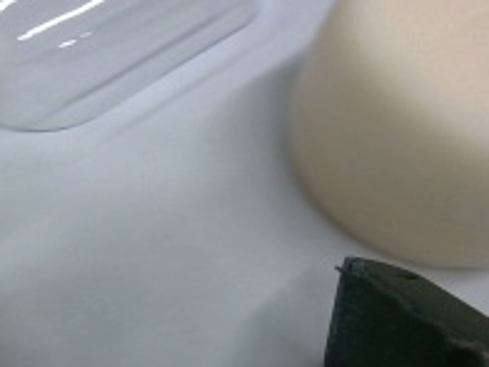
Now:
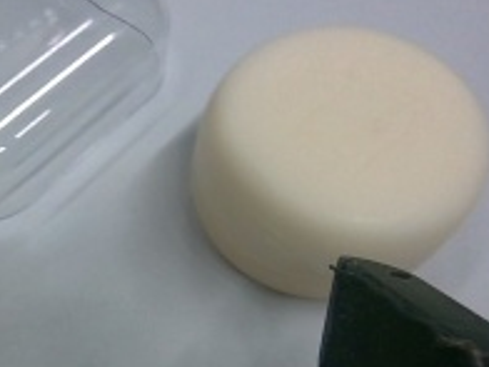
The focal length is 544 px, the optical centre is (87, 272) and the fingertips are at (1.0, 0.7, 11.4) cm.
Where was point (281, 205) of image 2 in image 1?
[422, 121]
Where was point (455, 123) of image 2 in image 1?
out of view
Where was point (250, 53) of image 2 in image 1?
out of view
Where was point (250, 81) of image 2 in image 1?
out of view
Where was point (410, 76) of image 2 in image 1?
out of view
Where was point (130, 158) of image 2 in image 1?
[216, 85]
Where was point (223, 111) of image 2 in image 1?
[355, 6]
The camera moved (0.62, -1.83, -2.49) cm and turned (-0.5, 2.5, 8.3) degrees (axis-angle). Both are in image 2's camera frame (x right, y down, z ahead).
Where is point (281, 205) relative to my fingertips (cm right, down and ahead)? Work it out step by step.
Match in image 1: (422, 121)
Lens distortion: small
Corrected for the turn = (422, 121) rotated by (0.5, -2.5, -8.3) degrees = (366, 76)
Shift in y = 76 - 205 = -129 px
Pixels from centre = 76 - 272 = -196 px
Depth = (focal length * move down - pixels from centre * move ahead) / shift = (544 * (-1.83) - (-196) * (-2.49)) / (-129) = (-995.52 - 488.04) / (-129) = -1483.56 / (-129) = 11.5 cm
Right of the camera = (x - centre x) * depth / focal length = (281 - 87) * 11.5 / 544 = 4.1 cm
Down from the camera = (y - centre y) * depth / focal length = (205 - 272) * 11.5 / 544 = -1.4 cm
Offset = (right, down, depth) - fingertips = (4.1, -1.4, 11.5) - (1.0, 0.7, 11.4) = (3.1, -2.1, 0.1) cm
Between the fingers? no
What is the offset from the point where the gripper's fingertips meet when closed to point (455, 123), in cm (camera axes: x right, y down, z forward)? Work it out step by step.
Match in image 1: out of view, so can't triangulate
Depth ~ 12.0 cm
Right of the camera = (x - centre x) * depth / focal length = (455 - 87) * 12.0 / 544 = 8.1 cm
Down from the camera = (y - centre y) * depth / focal length = (123 - 272) * 12.0 / 544 = -3.3 cm
Offset = (right, down, depth) - fingertips = (8.1, -3.3, 12.0) - (1.0, 0.7, 11.4) = (7.1, -4.0, 0.6) cm
Between the fingers? no
